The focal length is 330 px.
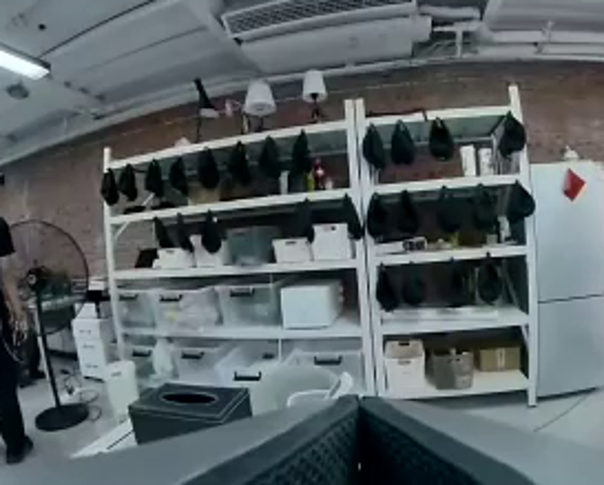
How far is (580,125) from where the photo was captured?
223.1cm

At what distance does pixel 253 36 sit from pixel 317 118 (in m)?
0.869

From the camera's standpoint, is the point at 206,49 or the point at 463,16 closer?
the point at 463,16

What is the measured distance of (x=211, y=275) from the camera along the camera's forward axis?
2.525m

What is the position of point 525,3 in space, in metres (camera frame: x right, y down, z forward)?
(1.810, -2.056, 2.051)

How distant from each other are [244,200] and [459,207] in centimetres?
145.8

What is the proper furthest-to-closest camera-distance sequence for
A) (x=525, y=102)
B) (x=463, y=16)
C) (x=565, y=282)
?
(x=525, y=102) > (x=463, y=16) > (x=565, y=282)

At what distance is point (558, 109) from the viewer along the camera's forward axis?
2290 mm

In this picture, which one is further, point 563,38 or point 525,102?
point 525,102

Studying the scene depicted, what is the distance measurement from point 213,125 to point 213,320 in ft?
5.329

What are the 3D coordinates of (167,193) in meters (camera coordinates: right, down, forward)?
(-1.133, -0.400, 2.746)

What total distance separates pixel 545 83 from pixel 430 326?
2408 millimetres

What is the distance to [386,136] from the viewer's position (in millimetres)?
2145

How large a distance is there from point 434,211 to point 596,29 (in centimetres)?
264.3

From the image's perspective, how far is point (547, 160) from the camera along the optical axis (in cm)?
235.5

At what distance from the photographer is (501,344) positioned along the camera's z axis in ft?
6.921

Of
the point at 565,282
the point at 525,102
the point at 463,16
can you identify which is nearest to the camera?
the point at 565,282

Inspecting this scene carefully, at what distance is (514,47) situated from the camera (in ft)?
7.019

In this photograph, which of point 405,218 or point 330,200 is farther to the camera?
point 330,200

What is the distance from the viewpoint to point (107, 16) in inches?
91.14

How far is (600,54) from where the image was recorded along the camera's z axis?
1924 millimetres

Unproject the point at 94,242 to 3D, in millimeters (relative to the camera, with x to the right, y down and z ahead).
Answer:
(-2505, 5, 3804)

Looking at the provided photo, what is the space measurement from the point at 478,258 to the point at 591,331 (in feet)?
3.246
